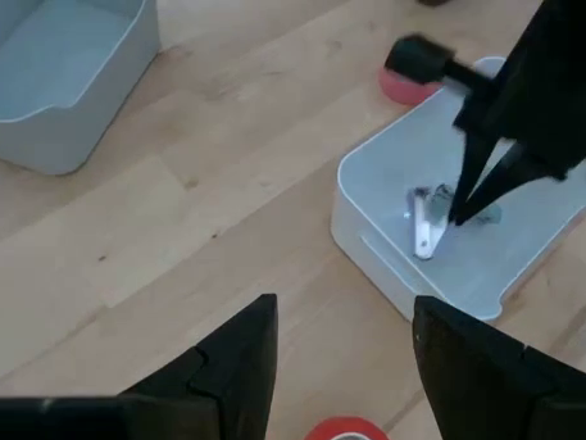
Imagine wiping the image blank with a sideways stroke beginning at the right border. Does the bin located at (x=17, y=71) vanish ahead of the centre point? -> No.
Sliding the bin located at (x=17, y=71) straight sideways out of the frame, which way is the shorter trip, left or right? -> Left.
